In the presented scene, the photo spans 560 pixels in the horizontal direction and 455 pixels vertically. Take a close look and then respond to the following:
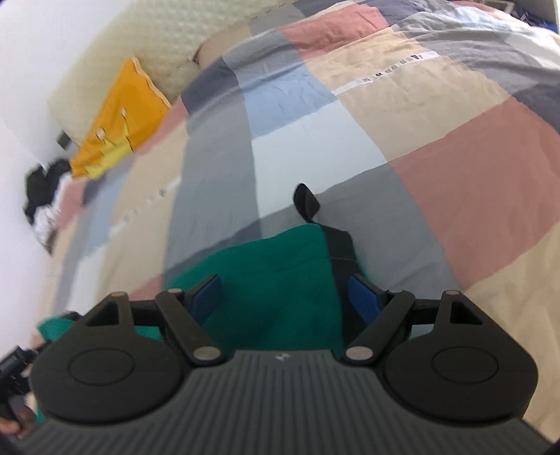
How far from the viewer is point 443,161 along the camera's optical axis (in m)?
0.238

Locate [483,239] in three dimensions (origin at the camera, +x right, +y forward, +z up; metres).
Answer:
(0.165, 0.171, -0.018)

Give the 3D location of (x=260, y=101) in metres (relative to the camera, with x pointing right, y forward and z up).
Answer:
(-0.054, 0.507, 0.245)

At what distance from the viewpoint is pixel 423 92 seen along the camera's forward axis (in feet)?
1.041

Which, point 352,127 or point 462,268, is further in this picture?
point 352,127

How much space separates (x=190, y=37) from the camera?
29.55 inches

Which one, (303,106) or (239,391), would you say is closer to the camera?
(239,391)

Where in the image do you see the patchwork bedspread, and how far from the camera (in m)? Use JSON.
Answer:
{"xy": [455, 168], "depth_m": 0.225}

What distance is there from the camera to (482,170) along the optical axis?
207 mm

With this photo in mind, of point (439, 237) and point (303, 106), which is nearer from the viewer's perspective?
point (439, 237)

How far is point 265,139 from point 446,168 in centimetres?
27.8

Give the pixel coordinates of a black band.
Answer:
(338, 245)

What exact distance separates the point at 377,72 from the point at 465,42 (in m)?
0.222

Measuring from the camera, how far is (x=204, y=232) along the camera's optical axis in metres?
0.333

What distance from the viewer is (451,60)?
32.7 centimetres

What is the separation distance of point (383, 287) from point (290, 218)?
0.128 metres

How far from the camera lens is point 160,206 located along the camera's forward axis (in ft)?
1.452

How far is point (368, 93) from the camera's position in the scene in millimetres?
376

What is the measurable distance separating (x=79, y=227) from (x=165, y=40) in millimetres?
746
